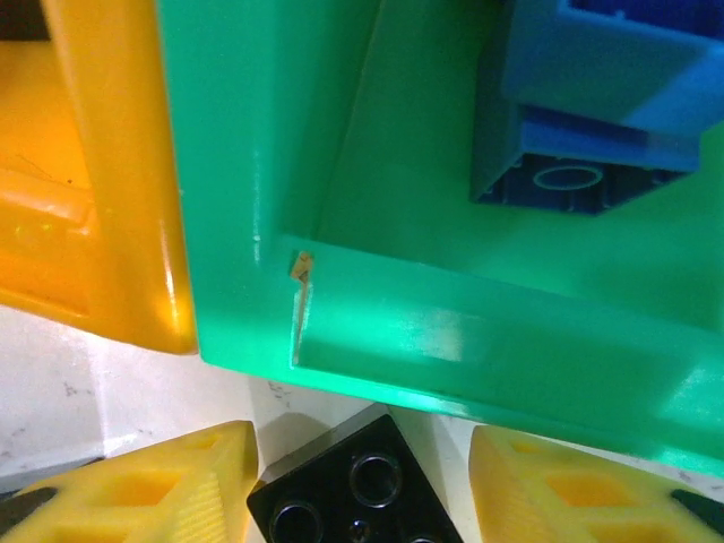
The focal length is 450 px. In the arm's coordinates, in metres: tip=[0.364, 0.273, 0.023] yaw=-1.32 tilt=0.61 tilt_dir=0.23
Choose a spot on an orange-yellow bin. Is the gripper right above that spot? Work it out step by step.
Orange-yellow bin: pixel (94, 259)
Going straight down, the gripper lands at: (364, 447)
Offset right in the image ≈ -0.038 m
Offset up in the image ≈ 0.032 m
Image right, in the arm's axes = (cos(yaw), sin(yaw)) = (cos(-1.32), sin(-1.32)) = (0.248, -0.969)
Image up, in the arm's axes = (-sin(yaw), cos(yaw)) = (0.969, 0.248)
Move = offset right · image right + offset up · image up = -0.038 · (0.248, -0.969) + 0.032 · (0.969, 0.248) = (0.022, 0.045) m
New position = tip + move = (0.364, 0.273) + (0.022, 0.045) = (0.386, 0.318) m
Distance to move = √(0.022² + 0.045²) = 0.050 m
Lined up (within 0.02 m)? 0.050 ≥ 0.02, so no
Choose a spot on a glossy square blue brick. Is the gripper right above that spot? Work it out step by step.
Glossy square blue brick: pixel (627, 62)
Going straight down, the gripper lands at: (364, 447)
Offset right in the image ≈ 0.033 m
Offset up in the image ≈ 0.057 m
Image right, in the arm's axes = (cos(yaw), sin(yaw)) = (cos(-1.32), sin(-1.32)) = (0.248, -0.969)
Image up, in the arm's axes = (-sin(yaw), cos(yaw)) = (0.969, 0.248)
Move = offset right · image right + offset up · image up = 0.033 · (0.248, -0.969) + 0.057 · (0.969, 0.248) = (0.063, -0.018) m
New position = tip + move = (0.364, 0.273) + (0.063, -0.018) = (0.427, 0.255) m
Distance to move = √(0.063² + (-0.018)²) = 0.066 m
Lined up (within 0.02 m)? 0.066 ≥ 0.02, so no
